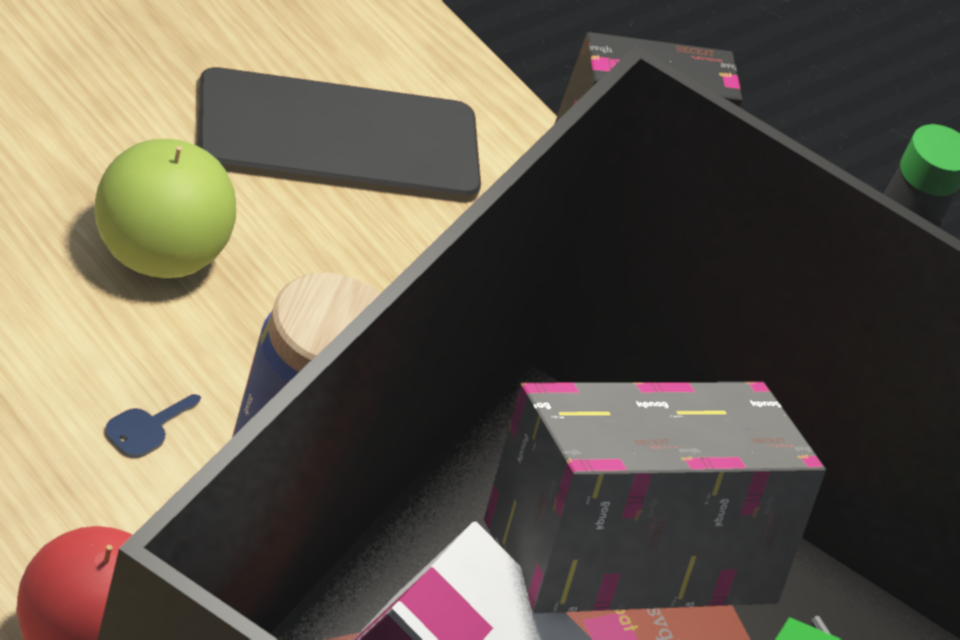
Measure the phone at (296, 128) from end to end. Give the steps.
True span ≈ 15.8 cm
Edge pixels: (198, 115), (478, 154)
Apparent span = √((478 − 198)² + (154 − 115)²) = 283 px
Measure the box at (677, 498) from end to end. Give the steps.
True span ≈ 14.3 cm
Edge pixels: (489, 498), (815, 498)
Apparent span = 815 − 489 = 326 px
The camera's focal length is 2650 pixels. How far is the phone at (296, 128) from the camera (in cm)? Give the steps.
Depth = focal length × true span / apparent span = 2650 × 15.8 / 283 = 148.0 cm
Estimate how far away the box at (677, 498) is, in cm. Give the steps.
Depth = focal length × true span / apparent span = 2650 × 14.3 / 326 = 116.2 cm
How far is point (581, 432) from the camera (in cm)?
112.4
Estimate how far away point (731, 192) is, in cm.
125.4
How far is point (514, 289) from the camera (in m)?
1.279
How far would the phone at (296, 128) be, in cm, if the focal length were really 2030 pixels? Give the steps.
Depth = focal length × true span / apparent span = 2030 × 15.8 / 283 = 113.3 cm
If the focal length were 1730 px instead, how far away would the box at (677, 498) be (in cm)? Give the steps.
Depth = focal length × true span / apparent span = 1730 × 14.3 / 326 = 75.9 cm
